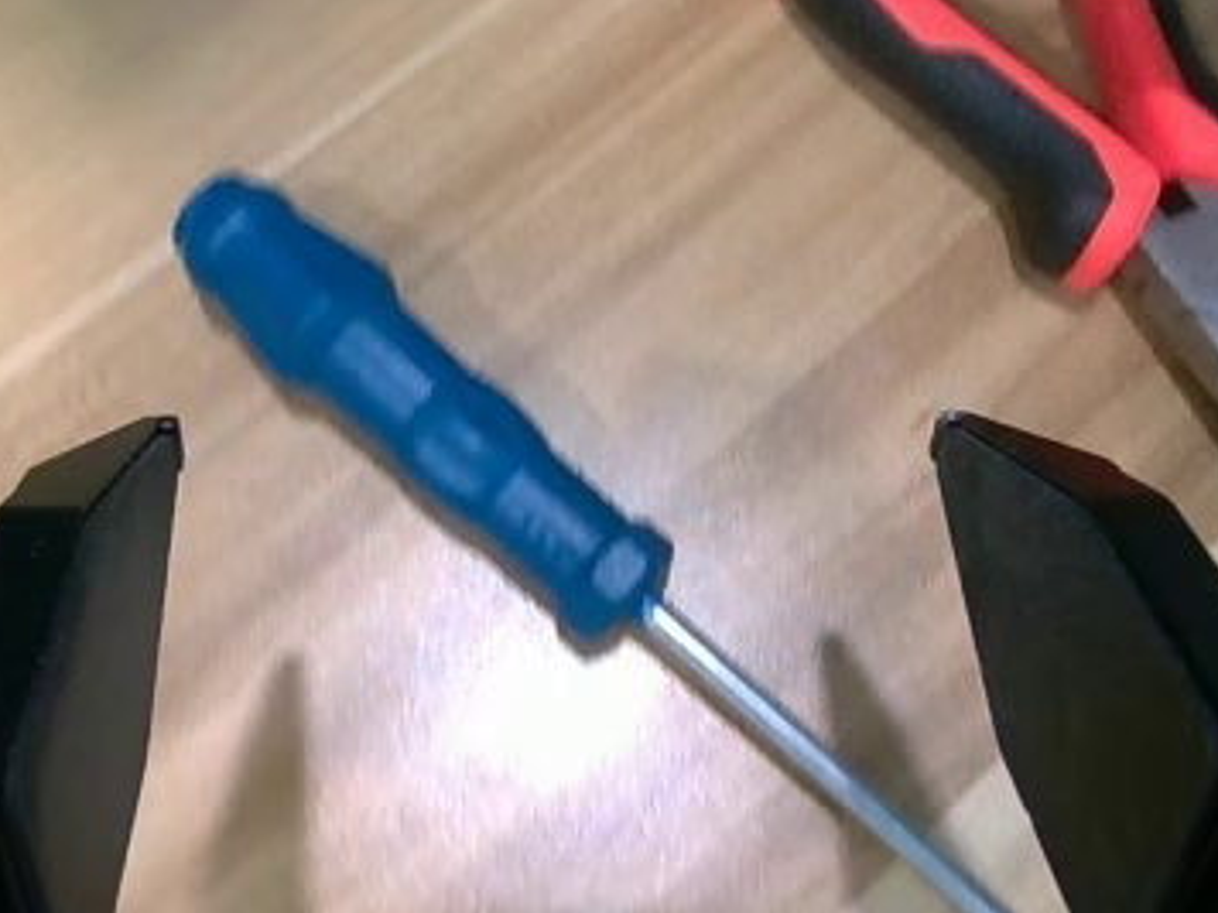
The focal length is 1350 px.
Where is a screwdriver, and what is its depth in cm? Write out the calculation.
Position in the image: (306, 302)
Edges: (569, 630), (661, 534)
Apparent size = sqrt((661 - 569)^2 + (630 - 534)^2) = 133 px
Actual size: about 1.8 cm
Distance from the camera = focal length * actual size / apparent size = 1350 * 1.8 / 133 = 18.3 cm
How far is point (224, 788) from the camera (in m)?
0.186
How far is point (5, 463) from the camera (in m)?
0.204
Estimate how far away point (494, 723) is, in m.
0.188
